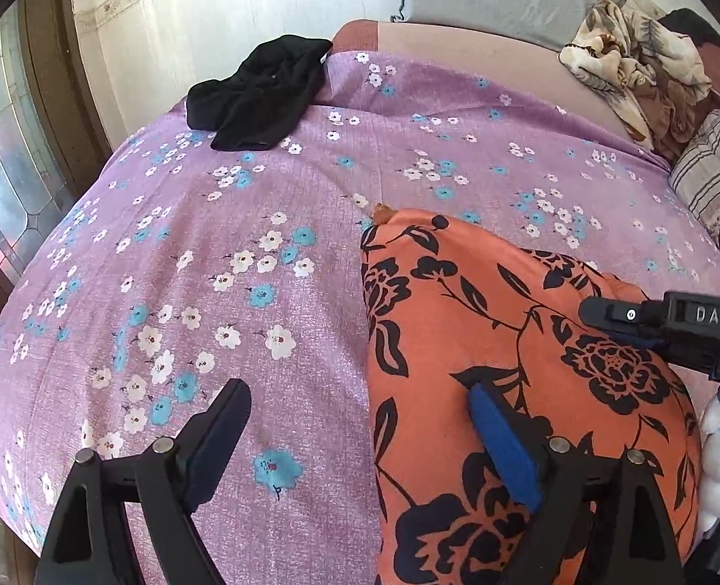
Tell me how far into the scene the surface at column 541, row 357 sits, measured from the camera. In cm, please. 12.7 cm or so.
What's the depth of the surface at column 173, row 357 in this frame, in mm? Somewhere near 184 mm.
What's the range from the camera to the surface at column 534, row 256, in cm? 17.9 cm or so.
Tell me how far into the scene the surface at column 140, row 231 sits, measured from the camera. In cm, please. Roughly 29.0 cm from the viewpoint.
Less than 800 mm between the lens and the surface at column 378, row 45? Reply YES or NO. YES
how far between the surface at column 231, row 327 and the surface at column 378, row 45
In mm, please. About 544 mm, straight-line.
